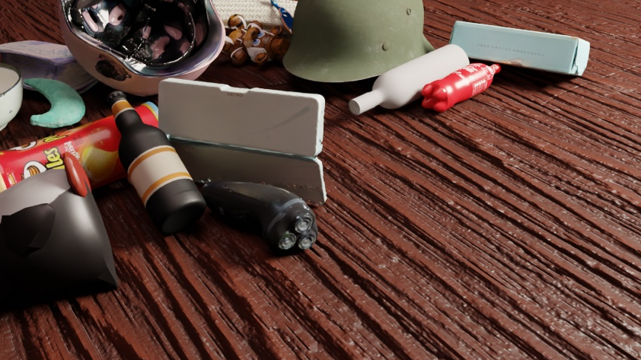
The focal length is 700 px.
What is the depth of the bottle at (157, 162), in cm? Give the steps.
Edges: (110, 94), (189, 227)
Real span ~ 17.2 cm
Span in the image = sqrt((189 - 110)**2 + (227 - 94)**2) = 155 px
Depth = focal length * real span / span in the image = 700 * 17.2 / 155 = 77.7 cm
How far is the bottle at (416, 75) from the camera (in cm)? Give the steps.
Edges: (353, 113), (462, 48)
Real span ~ 17.3 cm
Span in the image = sqrt((462 - 353)**2 + (113 - 48)**2) = 127 px
Depth = focal length * real span / span in the image = 700 * 17.3 / 127 = 95.4 cm
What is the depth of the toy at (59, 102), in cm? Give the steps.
Edges: (24, 80), (83, 115)
Real span ~ 10.1 cm
Span in the image = sqrt((83 - 24)**2 + (115 - 80)**2) = 69 px
Depth = focal length * real span / span in the image = 700 * 10.1 / 69 = 102.5 cm
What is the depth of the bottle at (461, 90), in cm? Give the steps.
Edges: (421, 104), (500, 66)
Real span ~ 11.9 cm
Span in the image = sqrt((500 - 421)**2 + (104 - 66)**2) = 88 px
Depth = focal length * real span / span in the image = 700 * 11.9 / 88 = 94.7 cm
